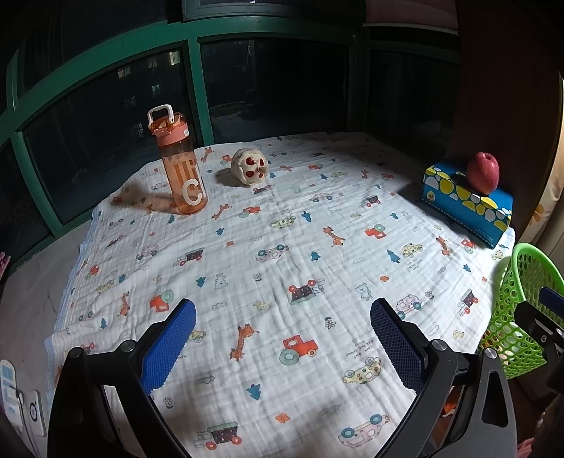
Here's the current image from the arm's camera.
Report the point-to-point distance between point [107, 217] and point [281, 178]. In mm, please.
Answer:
503
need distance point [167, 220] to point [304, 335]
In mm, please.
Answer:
374
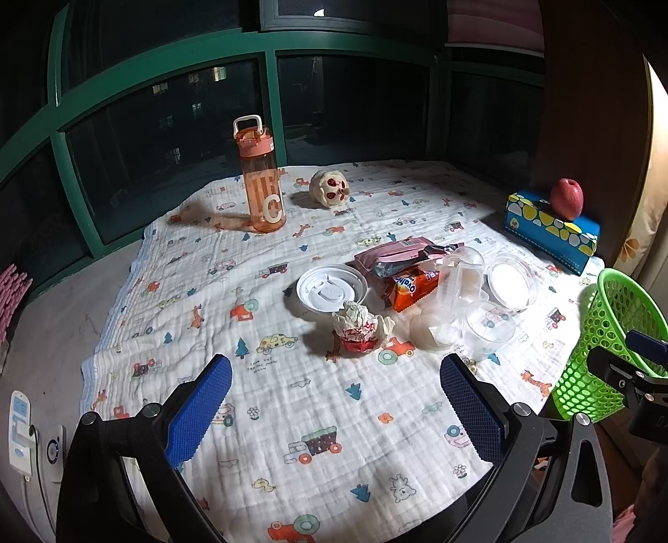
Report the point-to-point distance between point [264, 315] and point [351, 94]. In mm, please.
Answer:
703
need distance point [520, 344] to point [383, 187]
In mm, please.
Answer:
549
